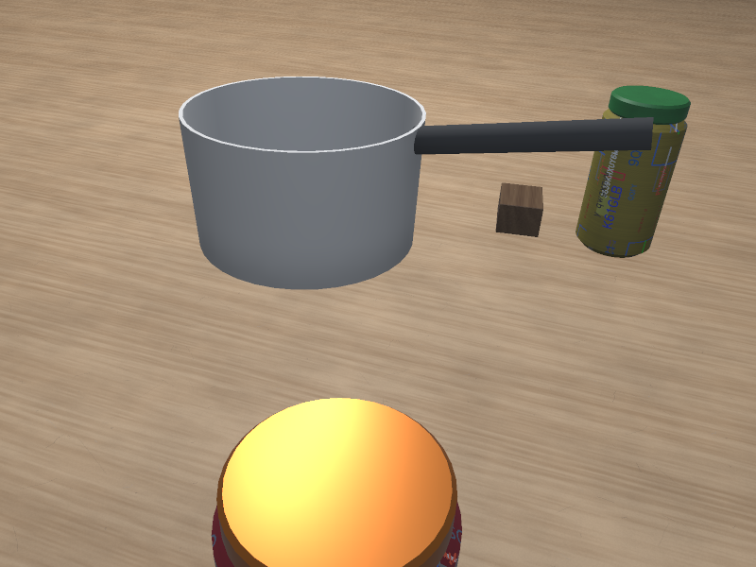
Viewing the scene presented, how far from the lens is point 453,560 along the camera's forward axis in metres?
0.208

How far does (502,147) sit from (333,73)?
0.668 metres

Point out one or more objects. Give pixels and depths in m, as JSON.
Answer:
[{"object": "pot", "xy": [338, 191], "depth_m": 0.451}]

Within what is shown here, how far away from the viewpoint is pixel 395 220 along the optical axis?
1.642ft

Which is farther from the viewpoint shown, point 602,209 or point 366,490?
point 602,209

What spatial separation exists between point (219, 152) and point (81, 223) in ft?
0.684

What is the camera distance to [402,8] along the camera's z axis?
1.635 meters

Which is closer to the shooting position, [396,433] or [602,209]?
[396,433]

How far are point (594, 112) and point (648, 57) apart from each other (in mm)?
444

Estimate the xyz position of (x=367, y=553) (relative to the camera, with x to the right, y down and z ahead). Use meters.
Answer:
(-0.003, 0.081, 0.188)

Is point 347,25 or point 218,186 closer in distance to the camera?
point 218,186

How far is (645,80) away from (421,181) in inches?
24.86

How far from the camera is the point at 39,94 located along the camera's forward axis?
2.933 feet

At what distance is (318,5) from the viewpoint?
5.332 feet

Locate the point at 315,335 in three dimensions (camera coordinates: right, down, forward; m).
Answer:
(-0.045, 0.037, 0.444)

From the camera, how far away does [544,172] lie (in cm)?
71.7

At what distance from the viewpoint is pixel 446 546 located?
0.663 feet

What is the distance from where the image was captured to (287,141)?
0.622 meters
